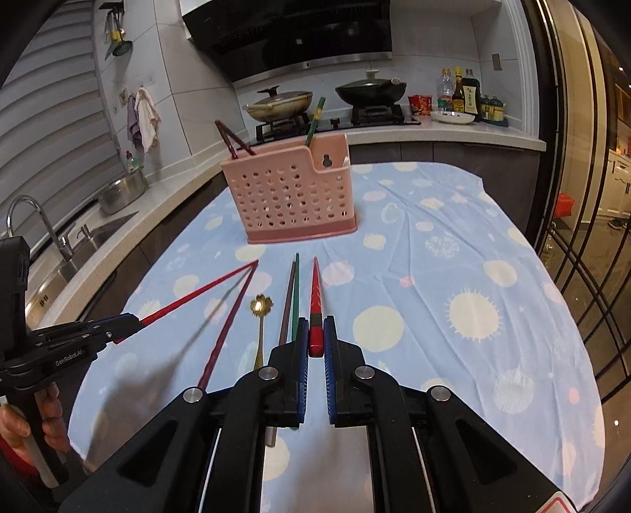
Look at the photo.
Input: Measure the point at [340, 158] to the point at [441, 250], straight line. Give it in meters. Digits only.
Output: 0.201
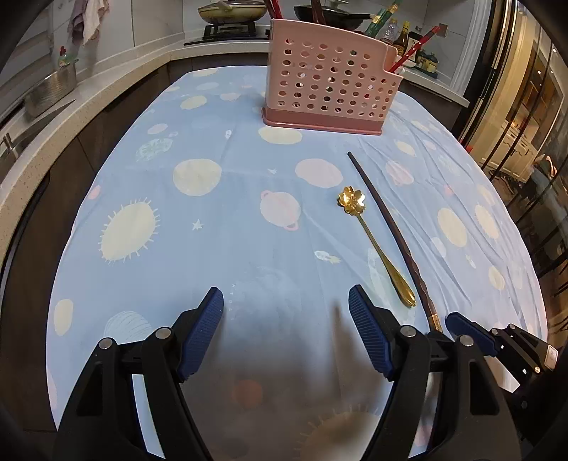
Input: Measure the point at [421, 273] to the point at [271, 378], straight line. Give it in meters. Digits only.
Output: 0.149
